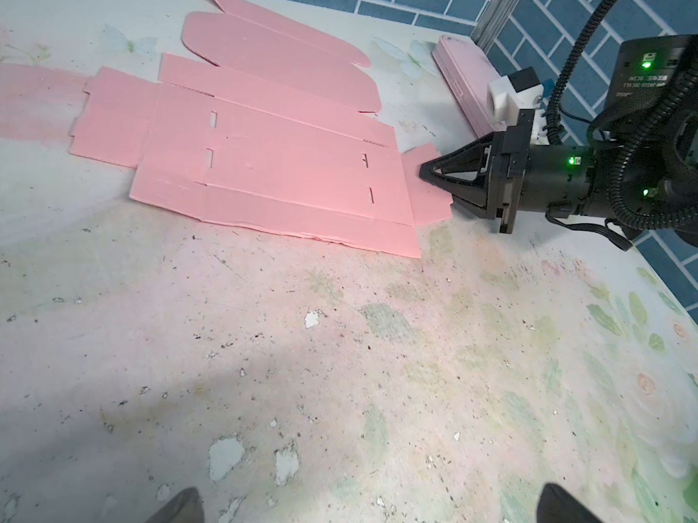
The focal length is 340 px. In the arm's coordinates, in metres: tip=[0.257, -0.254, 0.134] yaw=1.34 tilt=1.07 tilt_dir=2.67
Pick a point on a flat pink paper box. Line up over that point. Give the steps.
Flat pink paper box: pixel (272, 144)
Spot straight below the gripper: (273, 517)
Offset right in the picture ≈ -0.040 m
Offset up in the picture ≈ 0.281 m
Picture right, in the arm's axes = (cos(yaw), sin(yaw)) = (cos(1.34), sin(1.34)) = (0.229, 0.973)
Picture up, in the arm's axes = (-sin(yaw), cos(yaw)) = (-0.973, 0.229)
Move = offset right × picture right + offset up × picture up = -0.040 × (0.229, 0.973) + 0.281 × (-0.973, 0.229) = (-0.283, 0.025) m
Goal = tip + move = (0.257, -0.254) + (-0.283, 0.025) = (-0.026, -0.229) m
Distance to move = √((-0.283)² + 0.025²) = 0.284 m
Lined up before moving (within 0.02 m)? 0.284 ≥ 0.02, so no
